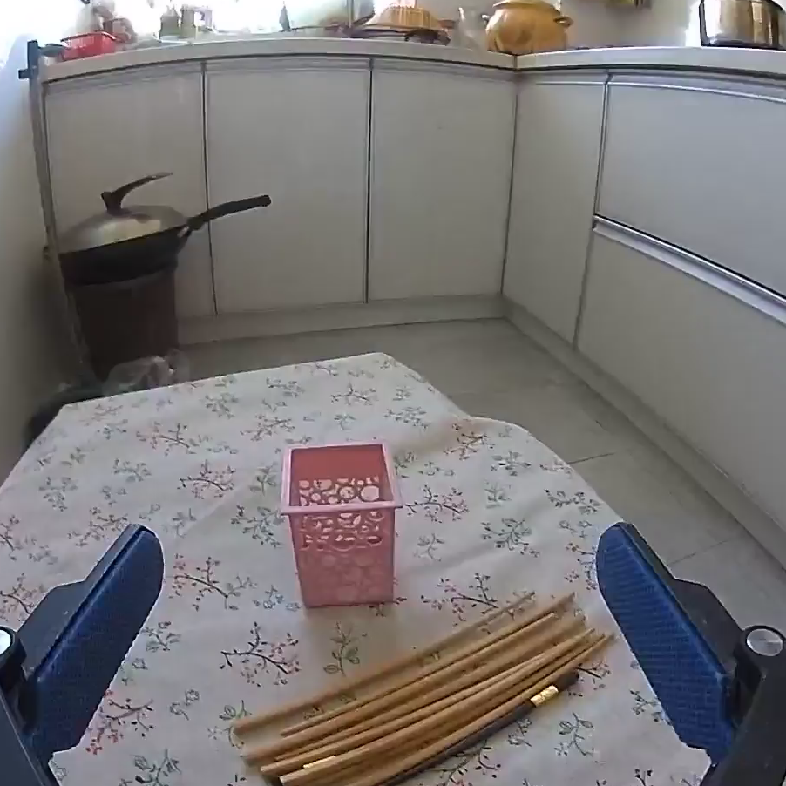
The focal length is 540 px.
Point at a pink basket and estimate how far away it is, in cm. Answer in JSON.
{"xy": [346, 553], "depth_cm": 35.5}
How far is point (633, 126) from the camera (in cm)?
90.1
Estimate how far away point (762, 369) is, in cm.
70.1
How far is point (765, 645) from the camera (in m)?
0.06
